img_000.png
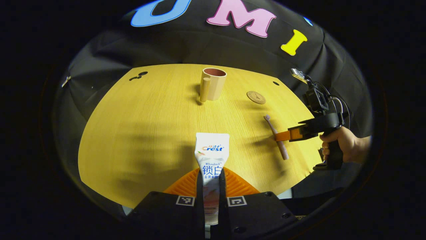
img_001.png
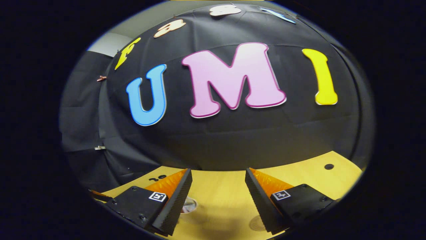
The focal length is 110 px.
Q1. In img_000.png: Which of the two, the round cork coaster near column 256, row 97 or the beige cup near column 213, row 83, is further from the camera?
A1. the round cork coaster

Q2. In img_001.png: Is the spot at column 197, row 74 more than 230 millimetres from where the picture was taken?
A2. yep

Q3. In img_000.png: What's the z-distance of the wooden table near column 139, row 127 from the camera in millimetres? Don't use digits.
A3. two hundred thirty millimetres

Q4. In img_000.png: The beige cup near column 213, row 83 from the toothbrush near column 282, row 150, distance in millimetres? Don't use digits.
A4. two hundred ninety-three millimetres

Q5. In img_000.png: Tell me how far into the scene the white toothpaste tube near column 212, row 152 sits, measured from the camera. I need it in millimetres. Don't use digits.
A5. one hundred thirty-five millimetres

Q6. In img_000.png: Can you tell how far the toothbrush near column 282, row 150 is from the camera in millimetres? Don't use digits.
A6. two hundred forty-eight millimetres

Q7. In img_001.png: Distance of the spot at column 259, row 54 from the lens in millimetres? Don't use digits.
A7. two hundred ninety-nine millimetres

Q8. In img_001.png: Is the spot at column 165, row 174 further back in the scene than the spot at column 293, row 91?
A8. yep

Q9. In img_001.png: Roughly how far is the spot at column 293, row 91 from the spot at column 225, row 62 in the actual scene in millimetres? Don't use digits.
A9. two hundred eighty-one millimetres

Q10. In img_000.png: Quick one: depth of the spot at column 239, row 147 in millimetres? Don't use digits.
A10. two hundred forty-five millimetres

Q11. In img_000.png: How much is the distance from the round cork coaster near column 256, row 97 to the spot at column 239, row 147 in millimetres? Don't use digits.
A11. two hundred seventy-one millimetres

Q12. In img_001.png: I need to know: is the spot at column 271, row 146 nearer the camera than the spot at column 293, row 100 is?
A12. nope

